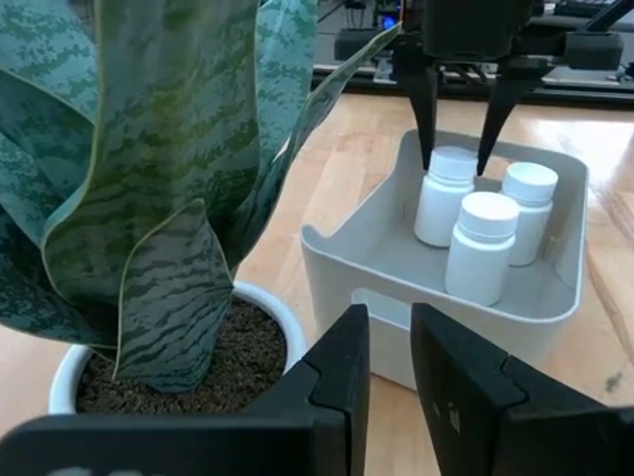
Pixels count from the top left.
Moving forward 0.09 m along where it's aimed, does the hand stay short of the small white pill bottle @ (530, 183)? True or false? true
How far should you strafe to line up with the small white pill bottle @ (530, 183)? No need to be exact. right: 11 cm
